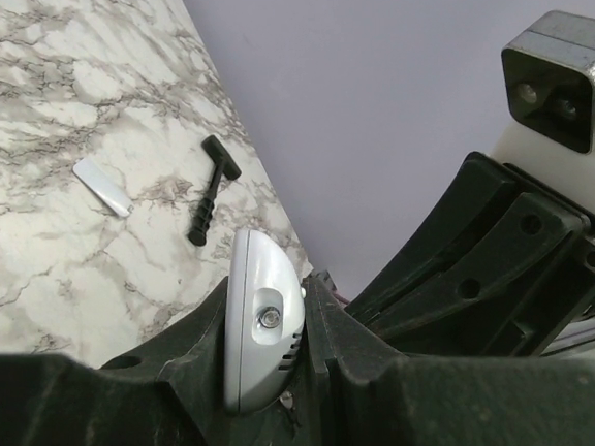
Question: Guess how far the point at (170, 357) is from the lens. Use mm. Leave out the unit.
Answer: 78

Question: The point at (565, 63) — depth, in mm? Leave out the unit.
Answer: 138

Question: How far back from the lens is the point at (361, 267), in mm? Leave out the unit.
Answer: 825

